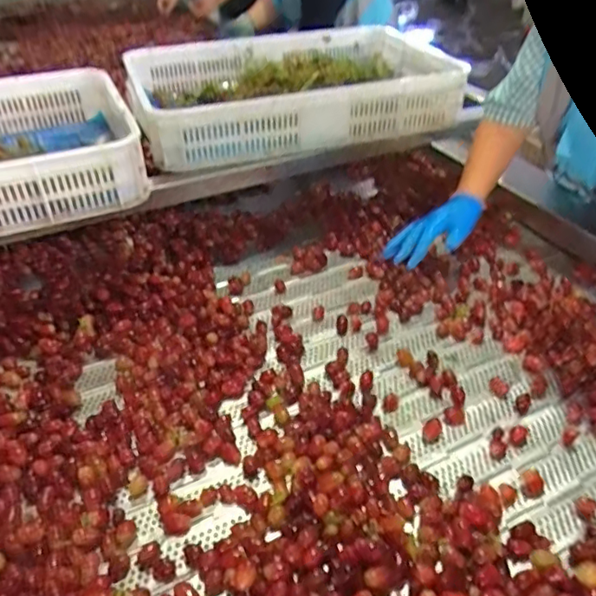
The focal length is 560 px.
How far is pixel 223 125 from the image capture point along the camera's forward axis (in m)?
0.863

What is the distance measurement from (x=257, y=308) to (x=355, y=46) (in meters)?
0.586

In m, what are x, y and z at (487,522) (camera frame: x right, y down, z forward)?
(0.199, 0.237, 0.588)

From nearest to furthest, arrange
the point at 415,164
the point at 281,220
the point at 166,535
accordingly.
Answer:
the point at 166,535, the point at 281,220, the point at 415,164

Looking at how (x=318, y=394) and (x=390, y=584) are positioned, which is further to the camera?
(x=318, y=394)

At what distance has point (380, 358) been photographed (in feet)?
2.605

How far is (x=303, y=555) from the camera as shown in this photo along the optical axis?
558 mm

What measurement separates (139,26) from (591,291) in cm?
123.9

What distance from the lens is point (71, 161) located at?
720 millimetres

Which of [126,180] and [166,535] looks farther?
[126,180]

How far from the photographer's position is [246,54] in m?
0.954

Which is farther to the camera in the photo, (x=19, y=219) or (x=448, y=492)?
(x=19, y=219)

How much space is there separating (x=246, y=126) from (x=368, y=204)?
0.302 m

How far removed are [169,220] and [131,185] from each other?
0.279 meters

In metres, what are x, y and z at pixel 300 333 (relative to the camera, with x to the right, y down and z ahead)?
(0.003, 0.054, 0.837)

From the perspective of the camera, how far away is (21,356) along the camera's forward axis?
2.697ft

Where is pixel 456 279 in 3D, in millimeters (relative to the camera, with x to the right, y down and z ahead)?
(263, -31, 924)

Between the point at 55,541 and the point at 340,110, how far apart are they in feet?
2.318

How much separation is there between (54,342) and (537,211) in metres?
0.885

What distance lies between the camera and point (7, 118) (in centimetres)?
98.5

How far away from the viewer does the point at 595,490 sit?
2.087 ft

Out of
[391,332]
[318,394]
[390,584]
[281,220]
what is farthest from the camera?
[281,220]

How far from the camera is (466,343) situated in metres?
0.816
